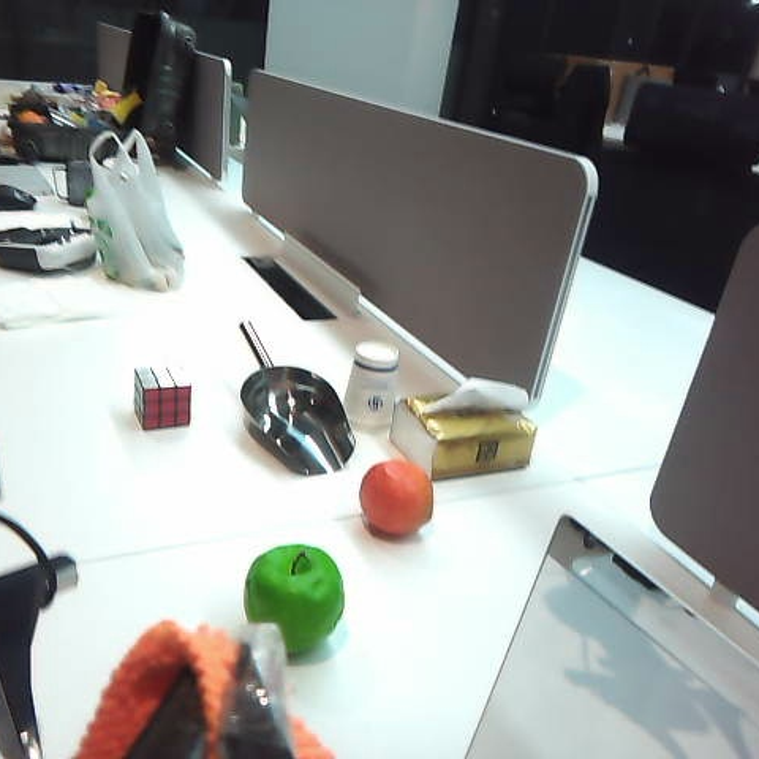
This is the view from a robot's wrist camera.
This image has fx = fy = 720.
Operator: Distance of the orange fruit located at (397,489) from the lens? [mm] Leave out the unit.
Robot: 680
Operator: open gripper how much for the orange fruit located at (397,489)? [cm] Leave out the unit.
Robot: 7.0
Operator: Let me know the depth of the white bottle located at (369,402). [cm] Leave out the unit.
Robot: 88.5
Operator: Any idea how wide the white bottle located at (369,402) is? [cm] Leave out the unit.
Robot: 5.4
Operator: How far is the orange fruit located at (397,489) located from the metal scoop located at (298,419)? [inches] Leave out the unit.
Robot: 8.0
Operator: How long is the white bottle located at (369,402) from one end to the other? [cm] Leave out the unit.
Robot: 10.8
